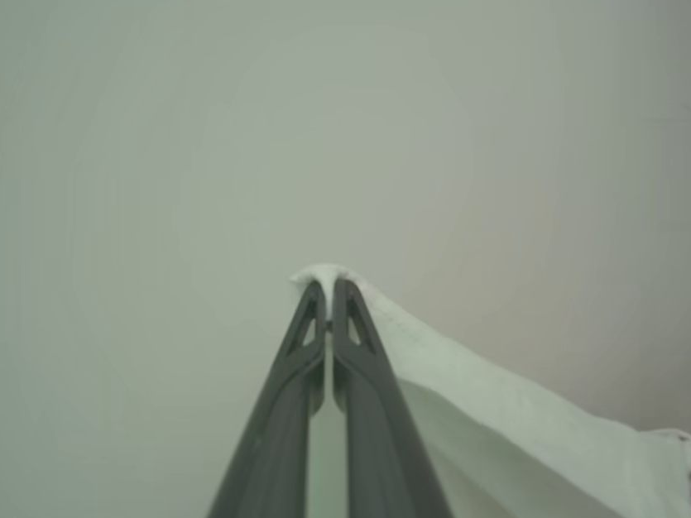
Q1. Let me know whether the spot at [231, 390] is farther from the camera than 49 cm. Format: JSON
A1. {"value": false}

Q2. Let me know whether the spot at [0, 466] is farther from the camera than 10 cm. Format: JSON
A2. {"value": true}

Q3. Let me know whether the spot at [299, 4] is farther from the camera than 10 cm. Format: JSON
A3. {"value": true}

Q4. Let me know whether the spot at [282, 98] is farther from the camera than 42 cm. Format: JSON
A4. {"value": false}

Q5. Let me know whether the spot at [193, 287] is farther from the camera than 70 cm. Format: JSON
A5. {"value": false}

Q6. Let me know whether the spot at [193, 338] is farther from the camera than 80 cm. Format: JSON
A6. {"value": false}

